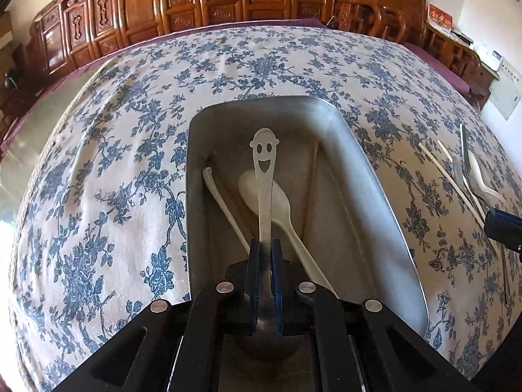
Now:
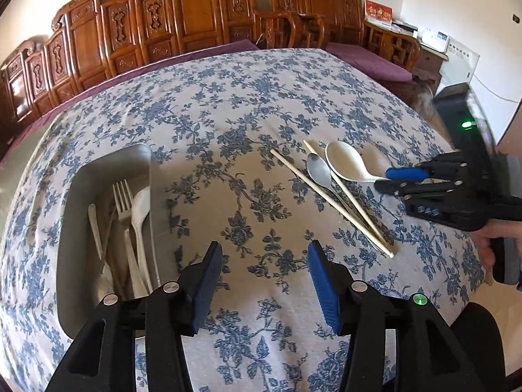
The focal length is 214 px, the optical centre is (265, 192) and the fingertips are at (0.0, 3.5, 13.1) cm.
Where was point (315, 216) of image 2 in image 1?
[461, 216]
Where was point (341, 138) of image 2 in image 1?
[458, 145]
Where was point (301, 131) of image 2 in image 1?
[431, 130]
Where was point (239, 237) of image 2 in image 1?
[418, 230]
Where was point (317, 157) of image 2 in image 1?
[453, 160]
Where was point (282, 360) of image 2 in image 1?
[448, 347]
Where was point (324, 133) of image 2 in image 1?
[446, 137]
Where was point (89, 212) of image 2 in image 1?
[207, 178]
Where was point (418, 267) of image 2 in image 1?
[508, 270]
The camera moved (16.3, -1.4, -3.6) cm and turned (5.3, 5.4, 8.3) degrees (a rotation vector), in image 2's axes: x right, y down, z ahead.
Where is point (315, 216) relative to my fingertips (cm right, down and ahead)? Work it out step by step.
Match in image 1: (461, 216)
Lens distortion: too large to triangulate
Estimated depth ~ 22.6 cm
Right of the camera = (x - centre x) * depth / focal length = (315 - 265) * 22.6 / 214 = 5.3 cm
Down from the camera = (y - centre y) * depth / focal length = (216 - 192) * 22.6 / 214 = 2.5 cm
From the fingertips = (right, down, depth) - fingertips = (5.3, 2.5, 22.6) - (0.0, 3.5, 13.1) = (5.3, -1.0, 9.5) cm
If I closed now, would that point be between the fingertips? no
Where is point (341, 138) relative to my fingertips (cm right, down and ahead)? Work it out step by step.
Match in image 1: (458, 145)
Lens distortion: too large to triangulate
Estimated depth ~ 31.0 cm
Right of the camera ~ 11.6 cm
Down from the camera ~ -8.4 cm
From the fingertips = (right, down, depth) - fingertips = (11.6, -8.4, 31.0) - (0.0, 3.5, 13.1) = (11.6, -11.9, 17.9) cm
If I closed now, would that point be between the fingertips? no
